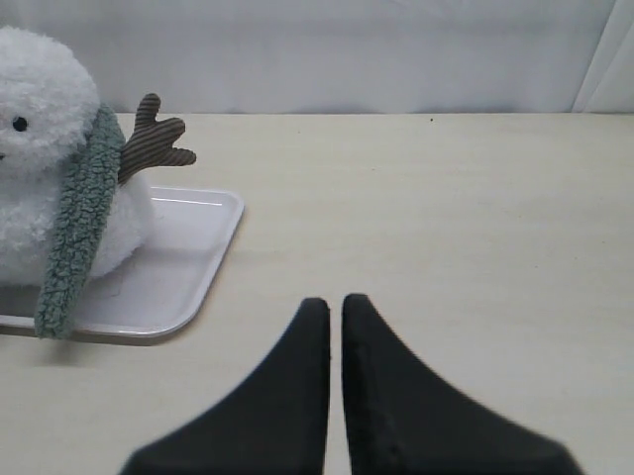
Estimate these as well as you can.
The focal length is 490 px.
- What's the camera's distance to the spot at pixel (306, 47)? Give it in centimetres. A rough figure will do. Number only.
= 64
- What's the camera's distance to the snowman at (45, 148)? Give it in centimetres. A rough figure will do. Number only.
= 32
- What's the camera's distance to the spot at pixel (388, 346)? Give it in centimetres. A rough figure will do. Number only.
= 9
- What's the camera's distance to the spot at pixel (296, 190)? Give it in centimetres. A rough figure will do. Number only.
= 52
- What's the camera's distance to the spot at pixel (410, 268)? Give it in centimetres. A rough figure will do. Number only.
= 41
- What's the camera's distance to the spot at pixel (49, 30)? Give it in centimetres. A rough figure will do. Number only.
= 63
